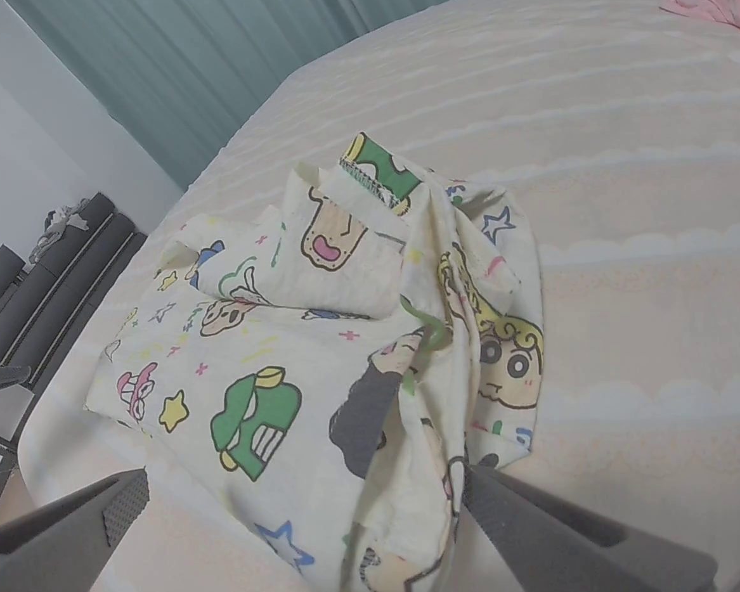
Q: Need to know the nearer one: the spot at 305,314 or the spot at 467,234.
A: spot at 467,234
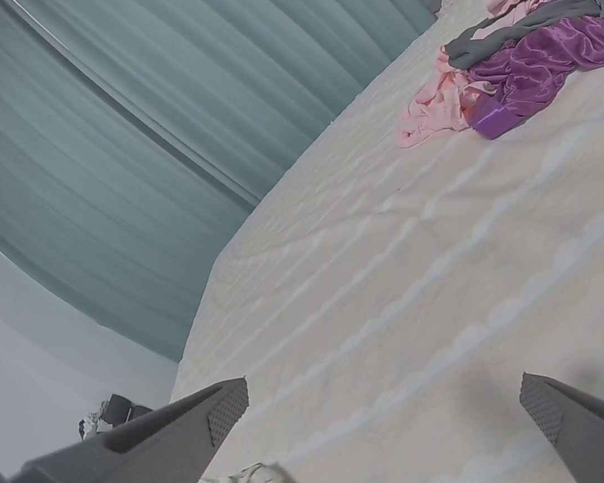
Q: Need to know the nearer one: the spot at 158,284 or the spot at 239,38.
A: spot at 239,38
